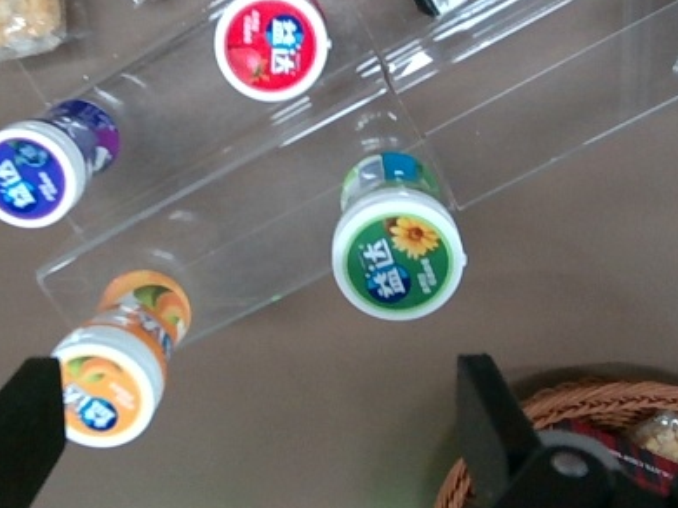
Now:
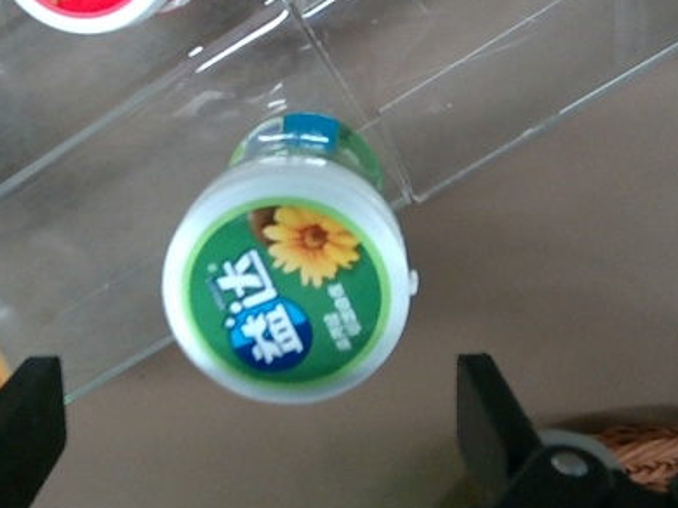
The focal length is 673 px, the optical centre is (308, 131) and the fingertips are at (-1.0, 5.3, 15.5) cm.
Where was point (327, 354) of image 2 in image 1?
[417, 294]
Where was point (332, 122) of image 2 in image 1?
[412, 159]
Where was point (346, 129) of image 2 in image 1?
[420, 164]
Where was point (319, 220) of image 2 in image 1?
[419, 225]
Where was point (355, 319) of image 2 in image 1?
[434, 277]
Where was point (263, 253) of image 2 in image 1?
[388, 240]
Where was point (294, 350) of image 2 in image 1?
[400, 292]
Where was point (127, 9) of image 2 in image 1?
[294, 88]
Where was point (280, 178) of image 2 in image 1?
[400, 202]
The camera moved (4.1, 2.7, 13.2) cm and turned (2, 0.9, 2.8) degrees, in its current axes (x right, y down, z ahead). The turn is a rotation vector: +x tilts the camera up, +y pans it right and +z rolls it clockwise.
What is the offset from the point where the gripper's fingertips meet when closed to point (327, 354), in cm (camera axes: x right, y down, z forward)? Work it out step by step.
Match in image 1: (417, 294)
Lens distortion: small
Without the rotation = (417, 294) rotated by (-2, -0.9, -2.8) degrees = (416, 313)
Parallax in x = 416 - 327 = 89 px
Pixels from centre = 416 - 308 = 108 px
Depth = (focal length * move right - pixels from centre * move ahead) / parallax = (673 * 4.1 - 108 * 13.2) / 89 = (2759.3 - 1425.6) / 89 = 1333.7 / 89 = 15.0 cm
Right of the camera = (x - centre x) * depth / focal length = (327 - 308) * 15.0 / 673 = 0.4 cm
Down from the camera = (y - centre y) * depth / focal length = (354 - 131) * 15.0 / 673 = 5.0 cm
From the fingertips = (right, down, depth) - fingertips = (0.4, 5.0, 15.0) - (-1.0, 5.3, 15.5) = (1.4, -0.3, -0.5) cm
Between the fingers? yes
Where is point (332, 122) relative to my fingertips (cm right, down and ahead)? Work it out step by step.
Match in image 1: (412, 159)
Lens distortion: small
Without the rotation = (412, 159) rotated by (-2, -0.9, -2.8) degrees = (403, 178)
Parallax in x = 403 - 332 = 71 px
Pixels from centre = 403 - 308 = 95 px
Depth = (focal length * move right - pixels from centre * move ahead) / parallax = (673 * 4.1 - 95 * 13.2) / 71 = (2759.3 - 1254) / 71 = 1505.3 / 71 = 21.2 cm
Right of the camera = (x - centre x) * depth / focal length = (332 - 308) * 21.2 / 673 = 0.8 cm
Down from the camera = (y - centre y) * depth / focal length = (122 - 131) * 21.2 / 673 = -0.3 cm
From the fingertips = (right, down, depth) - fingertips = (0.8, -0.3, 21.2) - (-1.0, 5.3, 15.5) = (1.8, -5.6, 5.7) cm
Between the fingers? no
